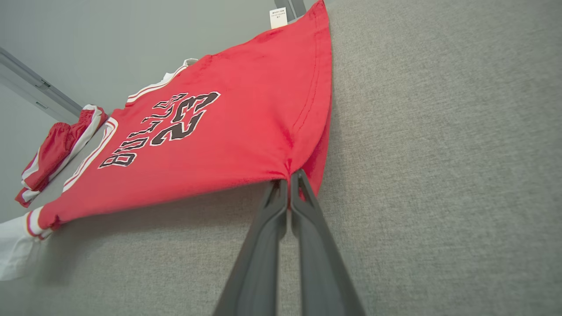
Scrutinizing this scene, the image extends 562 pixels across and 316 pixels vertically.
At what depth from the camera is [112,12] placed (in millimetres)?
646

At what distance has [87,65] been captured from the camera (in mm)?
784

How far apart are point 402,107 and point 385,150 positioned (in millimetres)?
40

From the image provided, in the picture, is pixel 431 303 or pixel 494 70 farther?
pixel 494 70

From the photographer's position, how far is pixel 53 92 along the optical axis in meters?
0.86

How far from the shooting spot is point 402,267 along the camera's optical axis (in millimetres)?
112

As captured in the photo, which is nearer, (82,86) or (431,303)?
(431,303)

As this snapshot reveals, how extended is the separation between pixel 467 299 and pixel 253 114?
18.6 cm

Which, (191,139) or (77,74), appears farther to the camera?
(77,74)

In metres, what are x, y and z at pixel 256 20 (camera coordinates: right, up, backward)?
(-0.078, 0.416, -0.655)

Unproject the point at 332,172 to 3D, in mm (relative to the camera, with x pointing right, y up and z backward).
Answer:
(36, -11, -154)

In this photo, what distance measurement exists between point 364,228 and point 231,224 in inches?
3.87

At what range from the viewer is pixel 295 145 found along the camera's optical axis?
141 millimetres

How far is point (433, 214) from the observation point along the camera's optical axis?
117 mm

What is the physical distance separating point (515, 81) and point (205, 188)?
0.22 m

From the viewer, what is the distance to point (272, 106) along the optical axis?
0.19 meters

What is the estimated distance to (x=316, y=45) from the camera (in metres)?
0.25

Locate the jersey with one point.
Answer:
[210, 127]
